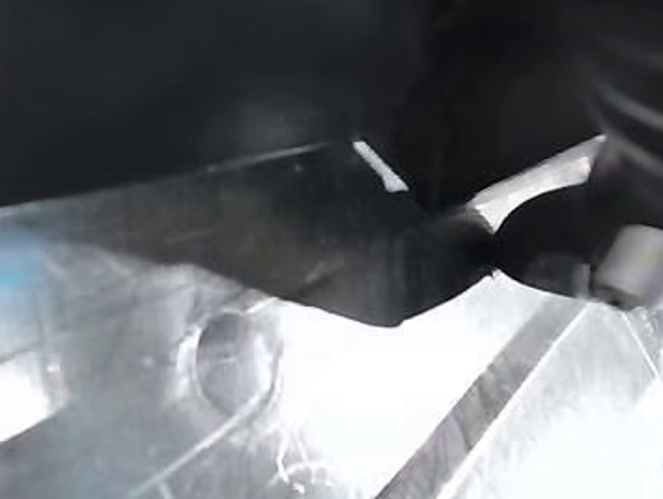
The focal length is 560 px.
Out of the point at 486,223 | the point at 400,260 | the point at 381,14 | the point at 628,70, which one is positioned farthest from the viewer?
the point at 486,223

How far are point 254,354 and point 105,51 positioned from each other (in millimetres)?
45

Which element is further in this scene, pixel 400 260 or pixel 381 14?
pixel 400 260

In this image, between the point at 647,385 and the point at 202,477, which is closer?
the point at 202,477

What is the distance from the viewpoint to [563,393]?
0.127 metres

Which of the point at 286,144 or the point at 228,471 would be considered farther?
the point at 286,144

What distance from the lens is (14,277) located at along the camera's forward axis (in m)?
0.067

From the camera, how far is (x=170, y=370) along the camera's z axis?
75mm

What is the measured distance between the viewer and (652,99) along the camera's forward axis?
60mm

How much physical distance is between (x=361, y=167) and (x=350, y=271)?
2.3 cm

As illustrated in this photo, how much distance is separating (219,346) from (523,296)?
7.7 centimetres

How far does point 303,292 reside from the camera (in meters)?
0.092

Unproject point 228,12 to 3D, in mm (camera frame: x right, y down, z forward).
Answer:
(-13, -29, 70)

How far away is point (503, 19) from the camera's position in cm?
8.7

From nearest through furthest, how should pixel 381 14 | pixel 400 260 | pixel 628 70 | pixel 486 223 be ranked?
pixel 628 70
pixel 381 14
pixel 400 260
pixel 486 223

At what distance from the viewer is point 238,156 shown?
91 millimetres

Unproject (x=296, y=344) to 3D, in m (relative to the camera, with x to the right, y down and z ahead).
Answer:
(-0.005, 0.015, 0.087)

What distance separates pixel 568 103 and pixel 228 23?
0.059 metres

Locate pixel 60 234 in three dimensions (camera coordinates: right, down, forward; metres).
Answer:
(-0.036, -0.002, 0.073)

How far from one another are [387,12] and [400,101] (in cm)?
2.3

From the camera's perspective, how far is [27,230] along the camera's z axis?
0.071m

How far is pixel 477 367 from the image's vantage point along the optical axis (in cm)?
11.1

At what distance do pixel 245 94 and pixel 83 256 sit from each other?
0.032 meters
